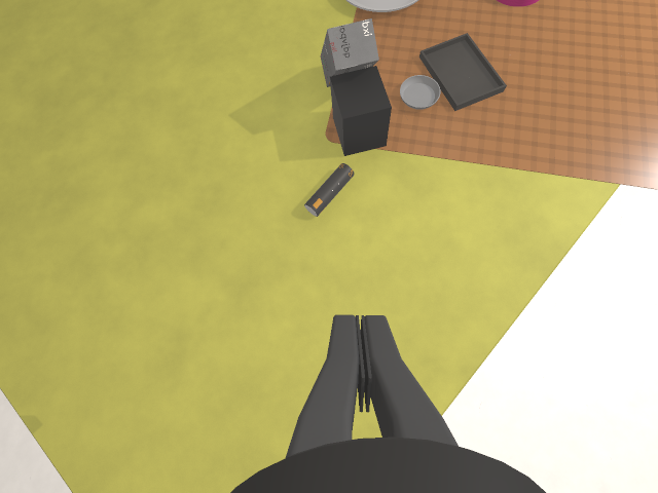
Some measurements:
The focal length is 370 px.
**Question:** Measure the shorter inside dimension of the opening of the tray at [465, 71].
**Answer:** 7 cm

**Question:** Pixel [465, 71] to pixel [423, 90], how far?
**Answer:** 6 cm

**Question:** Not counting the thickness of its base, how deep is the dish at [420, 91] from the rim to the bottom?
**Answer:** 1 cm

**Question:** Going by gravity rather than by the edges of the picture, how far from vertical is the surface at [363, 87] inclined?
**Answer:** 90 deg

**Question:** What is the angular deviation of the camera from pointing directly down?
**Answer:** 19 deg

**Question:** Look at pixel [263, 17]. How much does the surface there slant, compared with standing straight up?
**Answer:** 90 deg

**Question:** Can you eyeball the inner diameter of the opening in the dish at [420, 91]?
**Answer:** 5 cm

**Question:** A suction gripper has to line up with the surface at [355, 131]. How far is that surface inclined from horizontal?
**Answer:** 90 deg

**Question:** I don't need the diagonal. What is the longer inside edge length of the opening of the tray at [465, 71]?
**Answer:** 9 cm

